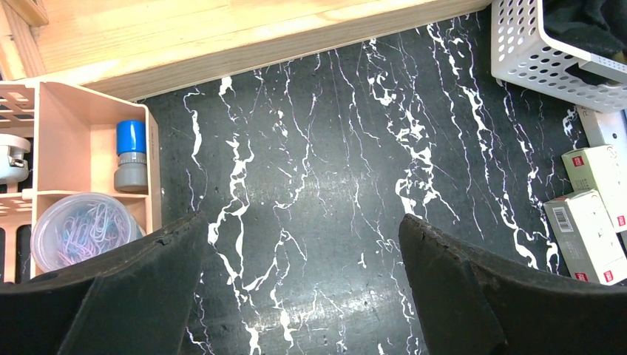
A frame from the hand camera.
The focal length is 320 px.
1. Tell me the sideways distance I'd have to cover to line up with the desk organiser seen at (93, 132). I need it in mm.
left by 204
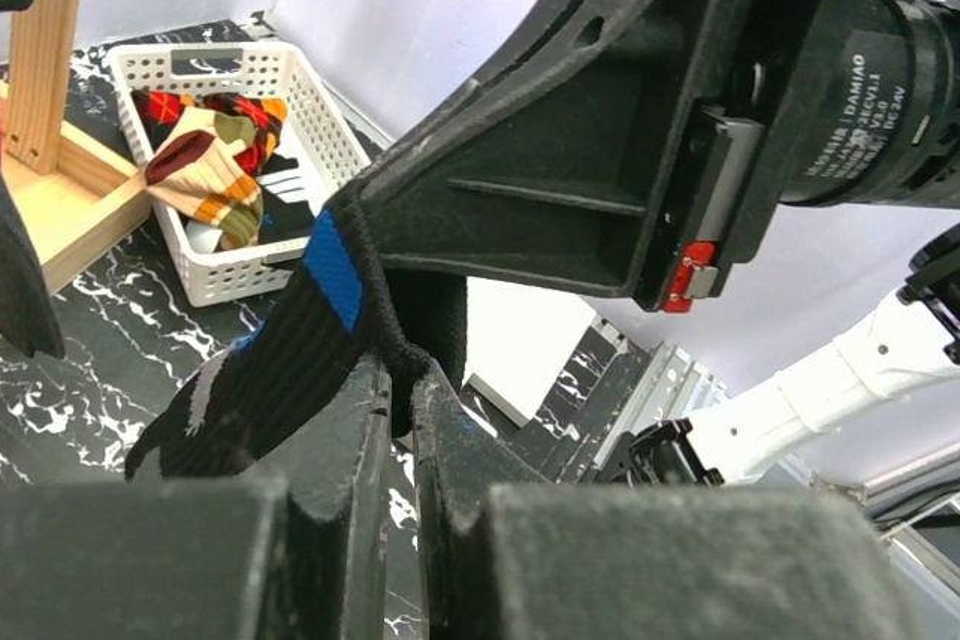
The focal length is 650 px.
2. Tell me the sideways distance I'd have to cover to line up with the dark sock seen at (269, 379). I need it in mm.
left by 35
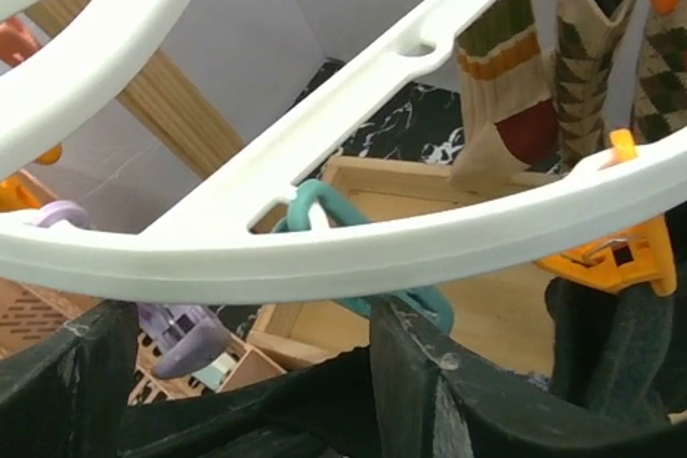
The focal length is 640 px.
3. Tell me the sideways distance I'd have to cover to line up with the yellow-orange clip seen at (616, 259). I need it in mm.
right by 94
